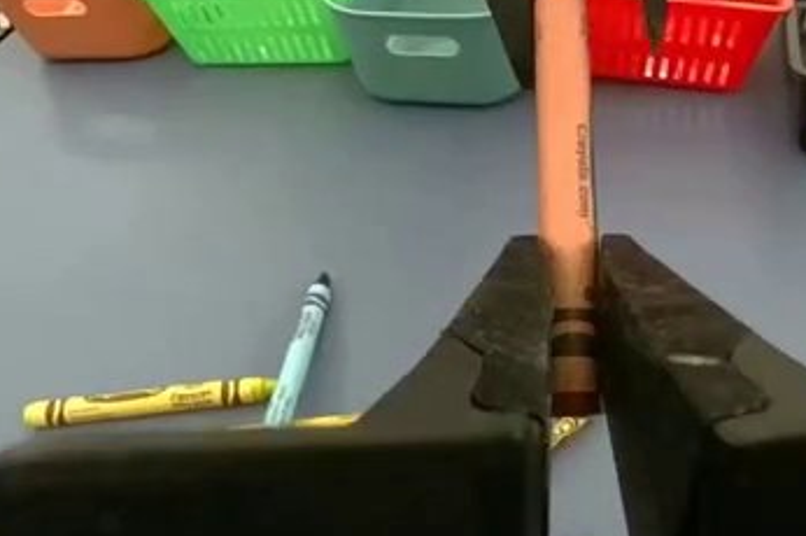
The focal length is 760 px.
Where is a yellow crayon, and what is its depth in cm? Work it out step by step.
Location: (224, 392)
Edges: (23, 415), (273, 387)
Apparent span = √((273 - 23)² + (415 - 387)²) = 252 px
True span ≈ 8.6 cm
Depth = focal length × true span / apparent span = 760 × 8.6 / 252 = 25.9 cm
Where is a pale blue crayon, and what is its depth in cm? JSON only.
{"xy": [317, 299], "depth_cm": 28.5}
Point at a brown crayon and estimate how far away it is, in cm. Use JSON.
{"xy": [564, 127], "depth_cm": 11.3}
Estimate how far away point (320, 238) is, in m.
0.32
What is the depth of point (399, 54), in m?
0.35
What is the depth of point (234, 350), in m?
0.28
